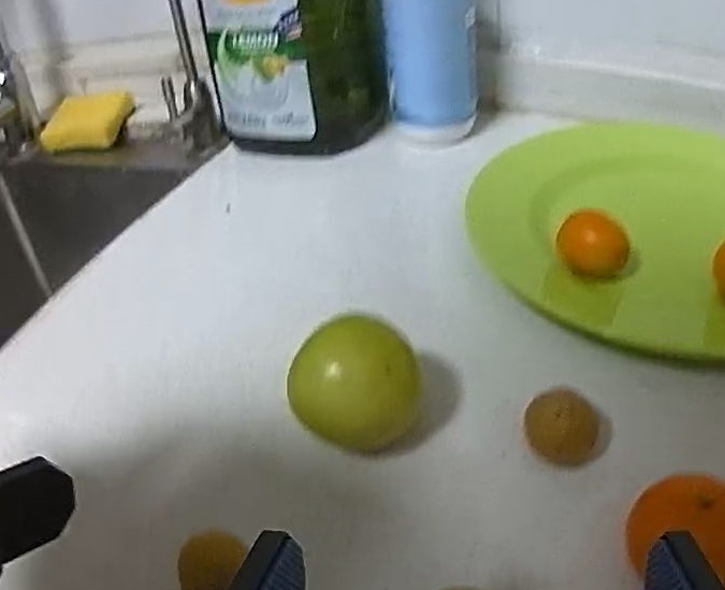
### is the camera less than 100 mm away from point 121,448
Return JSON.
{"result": false}

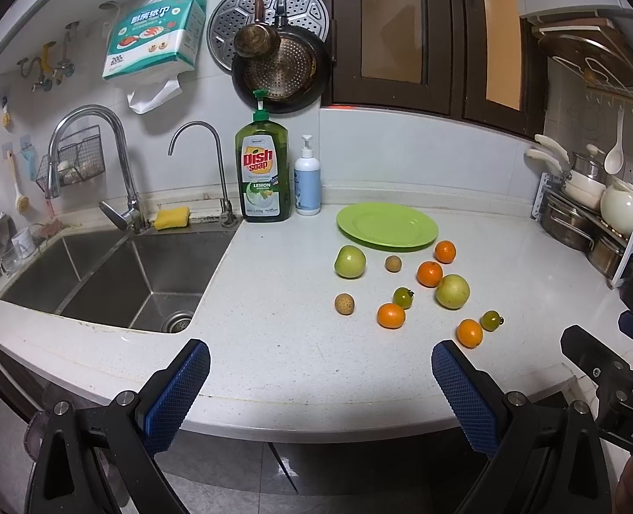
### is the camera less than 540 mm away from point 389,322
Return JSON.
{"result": true}

